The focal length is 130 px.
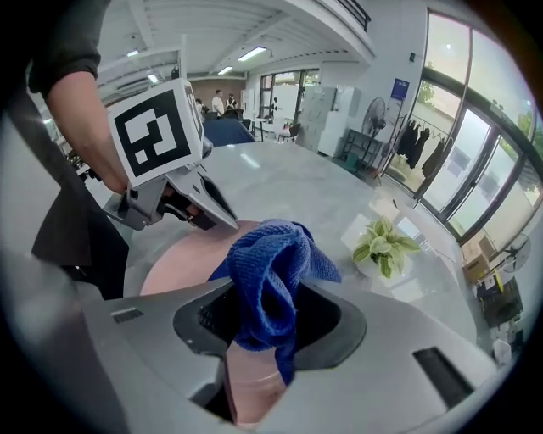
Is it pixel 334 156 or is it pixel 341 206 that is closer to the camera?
pixel 341 206

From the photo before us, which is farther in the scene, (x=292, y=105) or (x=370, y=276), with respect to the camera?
(x=292, y=105)

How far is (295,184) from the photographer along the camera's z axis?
345 millimetres

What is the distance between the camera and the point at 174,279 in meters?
0.145

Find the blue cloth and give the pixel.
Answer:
[269, 264]

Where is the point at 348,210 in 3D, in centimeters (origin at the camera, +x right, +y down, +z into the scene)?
(19.2, -0.8, 29.2)

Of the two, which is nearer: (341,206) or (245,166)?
(341,206)

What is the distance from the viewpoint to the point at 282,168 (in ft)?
1.325

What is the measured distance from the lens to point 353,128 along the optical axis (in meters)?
2.203

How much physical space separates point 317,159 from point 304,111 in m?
3.387

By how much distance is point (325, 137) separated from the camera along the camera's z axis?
258.6 cm

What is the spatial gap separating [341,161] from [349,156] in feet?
0.741

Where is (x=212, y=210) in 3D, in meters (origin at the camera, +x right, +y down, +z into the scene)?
(-0.072, -0.004, 0.149)

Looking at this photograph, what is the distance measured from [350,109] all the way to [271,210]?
3.214m

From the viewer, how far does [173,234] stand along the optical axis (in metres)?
0.199

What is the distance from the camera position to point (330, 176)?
1.311 ft

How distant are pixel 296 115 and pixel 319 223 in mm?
4737

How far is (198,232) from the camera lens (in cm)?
18.9
